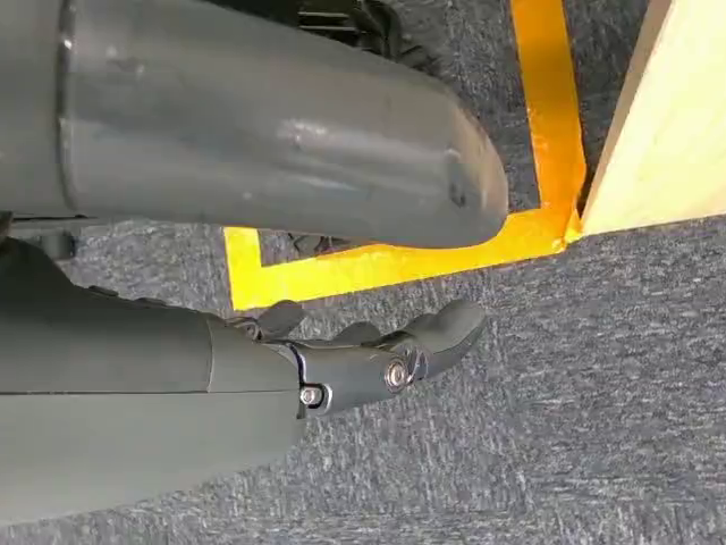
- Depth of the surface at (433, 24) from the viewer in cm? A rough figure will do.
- about 66 cm
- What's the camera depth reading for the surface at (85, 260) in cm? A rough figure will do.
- about 85 cm
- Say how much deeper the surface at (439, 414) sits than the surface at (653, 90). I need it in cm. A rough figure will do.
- about 42 cm
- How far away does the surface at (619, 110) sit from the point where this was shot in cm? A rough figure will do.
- about 25 cm
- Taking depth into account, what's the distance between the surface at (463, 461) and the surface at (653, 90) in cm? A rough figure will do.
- about 52 cm
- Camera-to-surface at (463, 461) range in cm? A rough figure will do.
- about 62 cm
